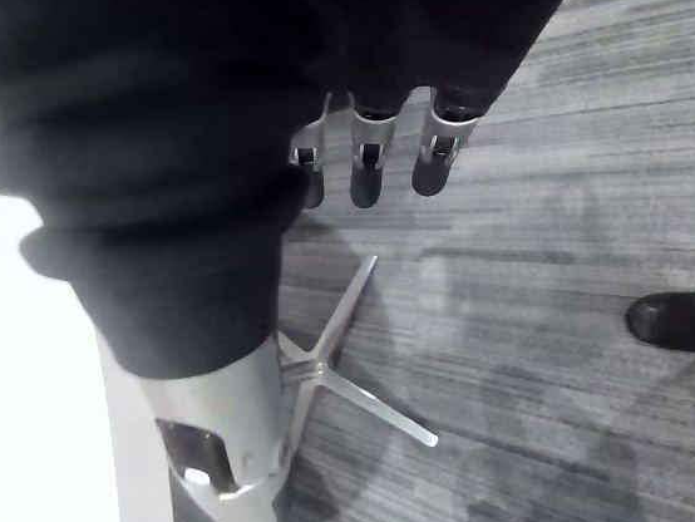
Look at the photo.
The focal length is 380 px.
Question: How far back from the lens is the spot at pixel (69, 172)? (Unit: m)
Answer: Around 0.040 metres.

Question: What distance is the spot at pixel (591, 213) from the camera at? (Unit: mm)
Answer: Its depth is about 552 millimetres.

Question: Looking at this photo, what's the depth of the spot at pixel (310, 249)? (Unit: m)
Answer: Somewhere near 0.782 metres.

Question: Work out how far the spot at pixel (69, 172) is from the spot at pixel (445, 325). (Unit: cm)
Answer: Just about 62.9 centimetres.

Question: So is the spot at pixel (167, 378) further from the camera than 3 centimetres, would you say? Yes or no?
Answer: yes

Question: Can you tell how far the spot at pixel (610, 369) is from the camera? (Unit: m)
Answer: I'd say 0.522 metres.

